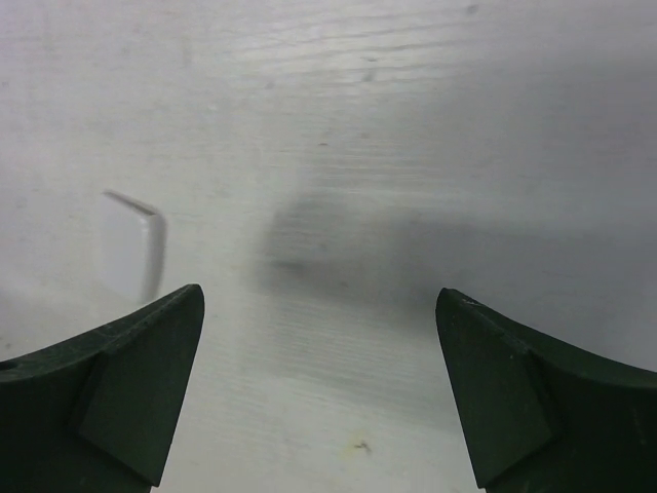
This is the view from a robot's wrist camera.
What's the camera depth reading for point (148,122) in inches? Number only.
6.6
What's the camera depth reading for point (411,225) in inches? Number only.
5.9
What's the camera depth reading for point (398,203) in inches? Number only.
5.8
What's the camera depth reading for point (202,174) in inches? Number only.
6.6
